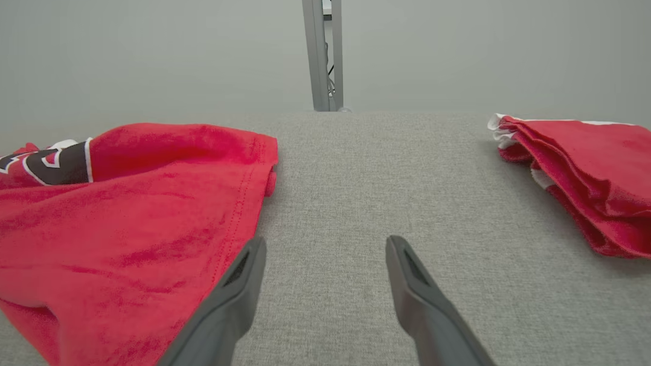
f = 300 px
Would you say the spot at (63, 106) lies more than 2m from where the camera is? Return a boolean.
False
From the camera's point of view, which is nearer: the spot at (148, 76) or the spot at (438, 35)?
The spot at (438, 35)
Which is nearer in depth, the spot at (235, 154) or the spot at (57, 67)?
The spot at (235, 154)
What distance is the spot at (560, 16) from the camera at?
Around 0.531m
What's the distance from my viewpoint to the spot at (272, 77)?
Around 0.642m
